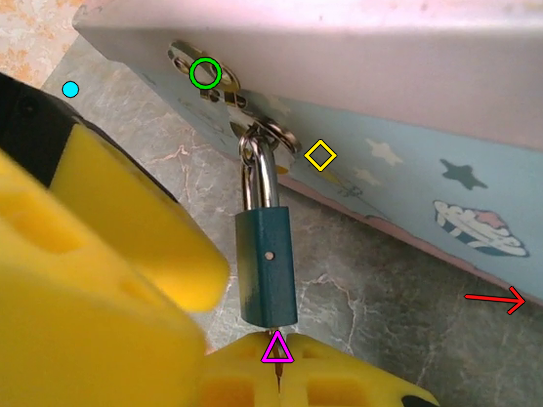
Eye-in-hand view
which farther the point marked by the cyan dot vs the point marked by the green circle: The point marked by the cyan dot.
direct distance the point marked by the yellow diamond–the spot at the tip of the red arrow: 2.5 inches.
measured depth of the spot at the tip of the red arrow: 3.6 inches.
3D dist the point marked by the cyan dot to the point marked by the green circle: 17.3 inches.
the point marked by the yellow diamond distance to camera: 3.4 inches.
